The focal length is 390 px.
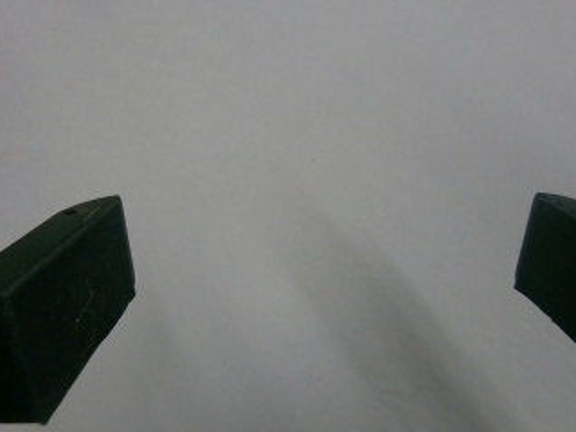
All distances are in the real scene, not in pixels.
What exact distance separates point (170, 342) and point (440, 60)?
0.18m

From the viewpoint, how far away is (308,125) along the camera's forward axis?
186 millimetres

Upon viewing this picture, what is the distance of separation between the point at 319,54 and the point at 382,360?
0.494 feet

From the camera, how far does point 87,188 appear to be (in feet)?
0.62

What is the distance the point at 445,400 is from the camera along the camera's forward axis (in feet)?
0.44

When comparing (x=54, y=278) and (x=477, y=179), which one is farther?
(x=477, y=179)

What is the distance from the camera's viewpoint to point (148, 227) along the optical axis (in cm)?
17.7

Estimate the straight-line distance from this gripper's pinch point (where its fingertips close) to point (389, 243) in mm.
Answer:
55

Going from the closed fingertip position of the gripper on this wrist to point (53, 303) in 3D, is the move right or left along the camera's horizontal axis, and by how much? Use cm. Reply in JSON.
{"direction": "left", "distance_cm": 4.9}

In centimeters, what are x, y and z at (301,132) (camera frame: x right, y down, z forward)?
(0.6, -4.0, 18.5)

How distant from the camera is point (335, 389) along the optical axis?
0.459 ft

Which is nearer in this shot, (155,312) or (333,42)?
(155,312)

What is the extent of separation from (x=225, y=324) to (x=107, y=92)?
0.14 m

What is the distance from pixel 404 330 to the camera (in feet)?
0.47

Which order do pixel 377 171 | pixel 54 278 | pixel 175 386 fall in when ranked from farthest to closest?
pixel 377 171, pixel 175 386, pixel 54 278

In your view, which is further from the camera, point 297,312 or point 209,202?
point 209,202

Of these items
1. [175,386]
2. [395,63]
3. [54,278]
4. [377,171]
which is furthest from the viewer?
[395,63]

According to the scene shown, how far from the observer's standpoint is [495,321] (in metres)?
0.14

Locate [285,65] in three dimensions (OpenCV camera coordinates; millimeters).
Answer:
(-1, -78, 203)

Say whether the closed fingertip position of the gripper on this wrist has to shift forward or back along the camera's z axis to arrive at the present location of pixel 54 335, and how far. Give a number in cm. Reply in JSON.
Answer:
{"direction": "back", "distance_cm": 4.8}

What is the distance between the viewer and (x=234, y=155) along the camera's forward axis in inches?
7.29

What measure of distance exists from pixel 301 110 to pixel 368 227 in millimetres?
68

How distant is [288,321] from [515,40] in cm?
17.3

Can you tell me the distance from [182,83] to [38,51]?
3.95 inches

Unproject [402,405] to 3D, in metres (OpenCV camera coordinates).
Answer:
(0.040, 0.066, 0.135)

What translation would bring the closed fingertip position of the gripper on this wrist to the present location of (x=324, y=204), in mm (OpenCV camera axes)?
(5, -12, 57)

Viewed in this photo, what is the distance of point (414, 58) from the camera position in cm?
19.3
